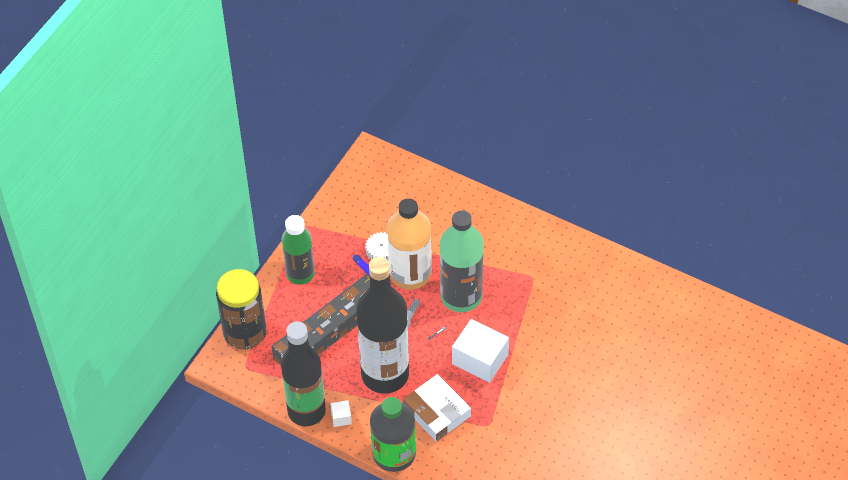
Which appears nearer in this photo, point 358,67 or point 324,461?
point 324,461

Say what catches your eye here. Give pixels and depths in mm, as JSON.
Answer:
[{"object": "bottle", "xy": [382, 332], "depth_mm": 2894}]

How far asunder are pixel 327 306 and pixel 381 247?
0.16 metres

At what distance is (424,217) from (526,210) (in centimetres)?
25.0

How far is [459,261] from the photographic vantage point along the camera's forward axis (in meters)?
3.01

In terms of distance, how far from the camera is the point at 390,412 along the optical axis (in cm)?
285.7

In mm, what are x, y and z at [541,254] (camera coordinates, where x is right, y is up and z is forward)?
(193, -24, 3189)

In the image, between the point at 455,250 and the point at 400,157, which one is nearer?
the point at 455,250

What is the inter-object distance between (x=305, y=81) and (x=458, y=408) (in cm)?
140.0

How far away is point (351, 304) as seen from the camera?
3089 mm

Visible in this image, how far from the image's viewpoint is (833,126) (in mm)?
4126

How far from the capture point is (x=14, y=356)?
3.82 m

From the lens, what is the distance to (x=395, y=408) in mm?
2861

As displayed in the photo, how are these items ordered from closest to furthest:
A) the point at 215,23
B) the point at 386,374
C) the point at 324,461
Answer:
1. the point at 386,374
2. the point at 215,23
3. the point at 324,461

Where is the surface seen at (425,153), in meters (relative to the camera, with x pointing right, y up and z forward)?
(0.003, 0.183, 4.098)

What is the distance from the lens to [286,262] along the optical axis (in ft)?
10.25

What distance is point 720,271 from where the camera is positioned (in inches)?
154.17

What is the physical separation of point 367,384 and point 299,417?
0.12 metres
